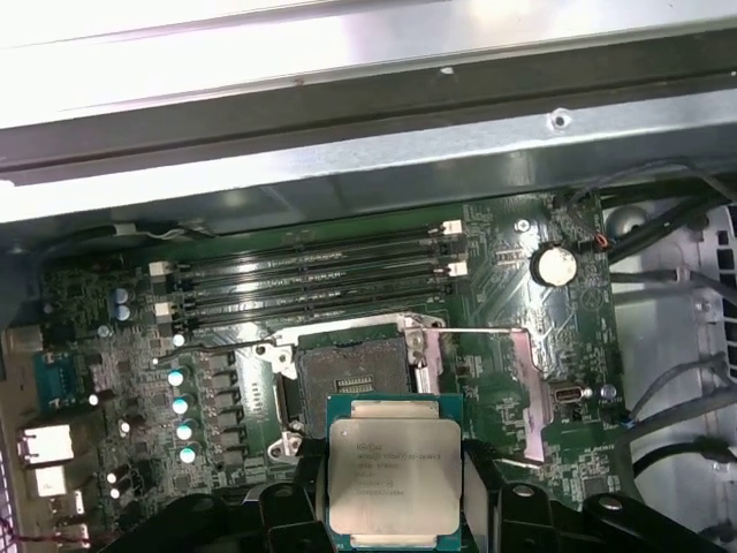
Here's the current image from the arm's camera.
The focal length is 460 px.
With y measured upward from the image's bottom edge, which of the socket or the round coin battery at (553, 265) comes first when sorting by y ascending? the socket
Rotate this image 180 degrees: would the round coin battery at (553, 265) then appear higher than the socket? no
A tool is carried from the round coin battery at (553, 265) straight over to the socket. Does it head right or left in the picture? left
Seen from the camera, which direction should I sweep my arm to get from the round coin battery at (553, 265) over to the socket: right or left? left
